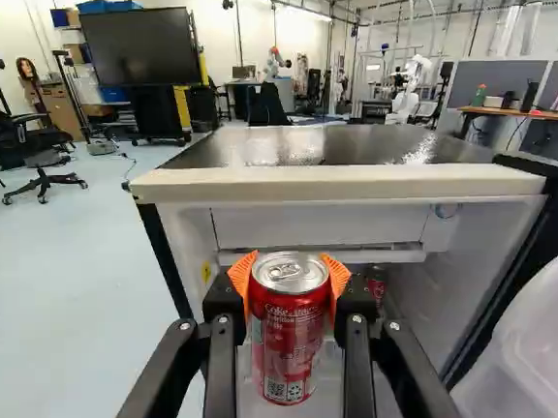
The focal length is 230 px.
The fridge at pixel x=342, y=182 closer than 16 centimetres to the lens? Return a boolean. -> false
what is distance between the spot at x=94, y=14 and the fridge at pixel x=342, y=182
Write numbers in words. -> four hundred sixty-five centimetres
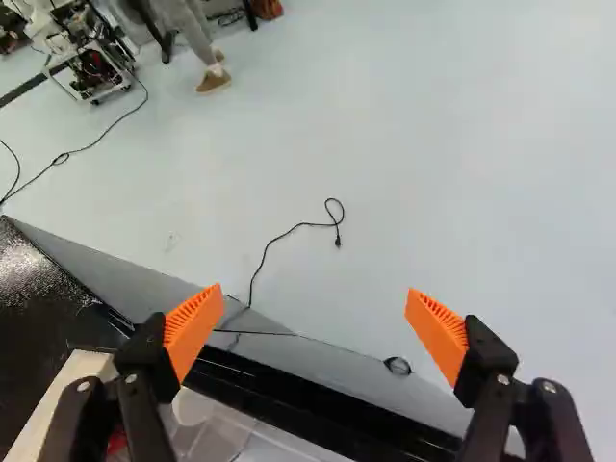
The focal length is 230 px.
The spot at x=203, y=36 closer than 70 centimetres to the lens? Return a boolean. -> false
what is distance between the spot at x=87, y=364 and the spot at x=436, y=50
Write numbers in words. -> two hundred twenty-seven centimetres
